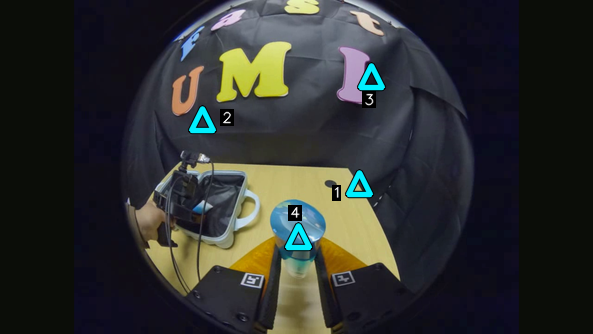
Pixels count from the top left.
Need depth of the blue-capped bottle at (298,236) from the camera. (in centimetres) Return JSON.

{"value_cm": 8.5}

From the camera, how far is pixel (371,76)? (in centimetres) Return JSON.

{"value_cm": 49.7}

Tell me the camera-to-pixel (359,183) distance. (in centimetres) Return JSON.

{"value_cm": 89.7}

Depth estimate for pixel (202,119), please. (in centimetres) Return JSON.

{"value_cm": 61.6}

